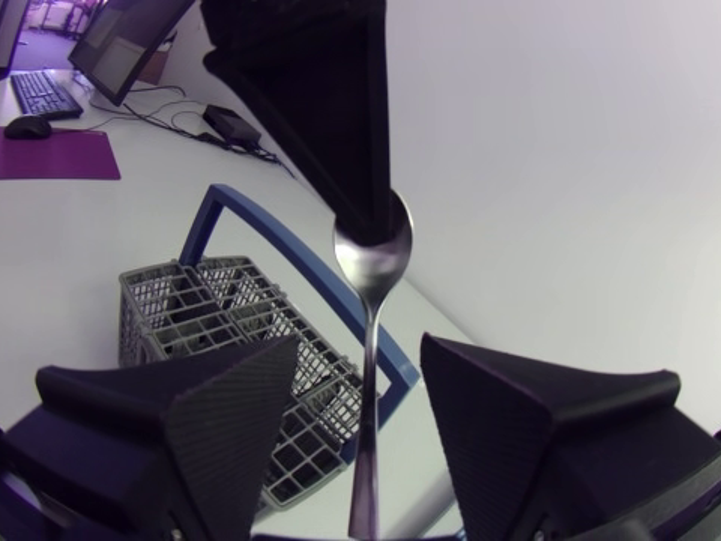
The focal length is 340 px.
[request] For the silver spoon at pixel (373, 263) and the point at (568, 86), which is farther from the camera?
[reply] point at (568, 86)
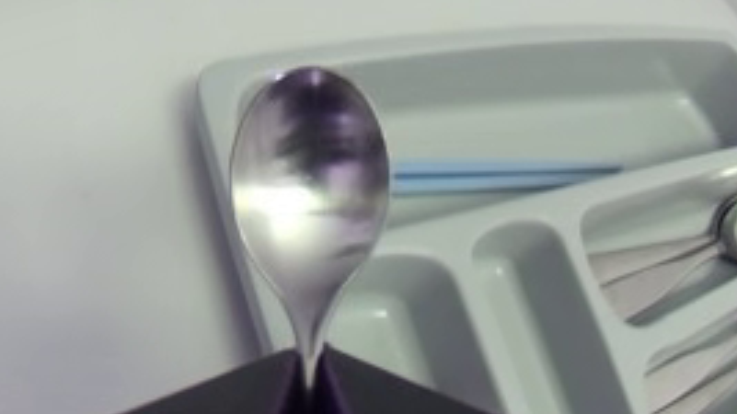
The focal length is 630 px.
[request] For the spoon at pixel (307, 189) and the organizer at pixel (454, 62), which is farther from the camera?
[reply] organizer
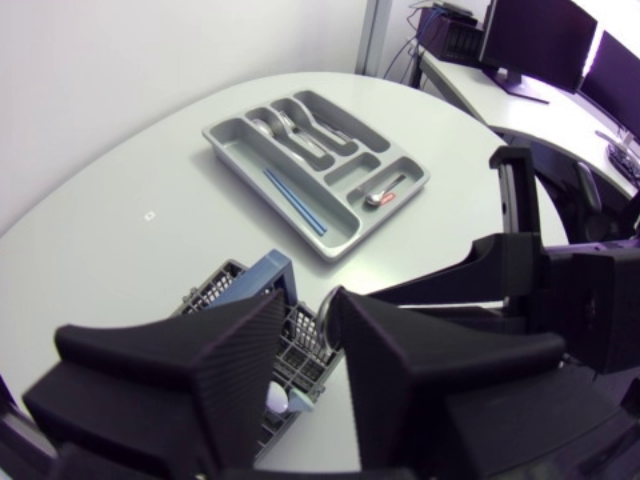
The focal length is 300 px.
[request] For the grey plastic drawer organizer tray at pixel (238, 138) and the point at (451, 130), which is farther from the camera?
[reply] point at (451, 130)
